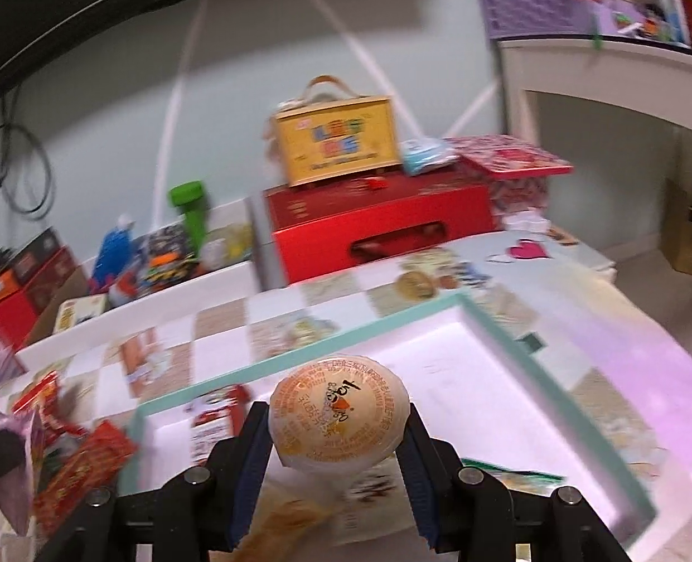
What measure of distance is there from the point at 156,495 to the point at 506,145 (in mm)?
713

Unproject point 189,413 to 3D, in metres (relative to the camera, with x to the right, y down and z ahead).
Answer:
(-0.130, 0.108, 0.247)

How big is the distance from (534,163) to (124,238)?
2.454 ft

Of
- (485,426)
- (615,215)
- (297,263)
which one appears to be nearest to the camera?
(485,426)

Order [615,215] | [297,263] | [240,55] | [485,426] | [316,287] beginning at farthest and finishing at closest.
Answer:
1. [615,215]
2. [240,55]
3. [297,263]
4. [316,287]
5. [485,426]

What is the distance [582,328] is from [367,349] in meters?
0.194

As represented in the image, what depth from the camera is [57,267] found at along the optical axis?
0.523m

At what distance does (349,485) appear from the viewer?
0.163 meters

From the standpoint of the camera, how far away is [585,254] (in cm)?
48.8

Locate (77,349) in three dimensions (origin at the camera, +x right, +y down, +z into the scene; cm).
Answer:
(-36.2, 8.1, 35.2)

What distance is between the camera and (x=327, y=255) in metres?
0.461

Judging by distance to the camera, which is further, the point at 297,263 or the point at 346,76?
the point at 346,76

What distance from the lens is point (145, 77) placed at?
0.484 m

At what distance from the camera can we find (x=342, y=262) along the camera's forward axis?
467mm

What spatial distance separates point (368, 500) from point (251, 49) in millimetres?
690

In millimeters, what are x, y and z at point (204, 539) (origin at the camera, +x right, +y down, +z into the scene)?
(-30, 55, 54)

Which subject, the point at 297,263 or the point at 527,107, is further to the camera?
the point at 527,107

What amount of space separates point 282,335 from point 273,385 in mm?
68

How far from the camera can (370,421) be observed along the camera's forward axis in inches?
4.06

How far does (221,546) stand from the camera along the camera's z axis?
0.055 metres

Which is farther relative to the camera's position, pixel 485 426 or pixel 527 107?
pixel 527 107

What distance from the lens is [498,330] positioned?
0.782 ft

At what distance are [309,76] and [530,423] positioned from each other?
0.648 m
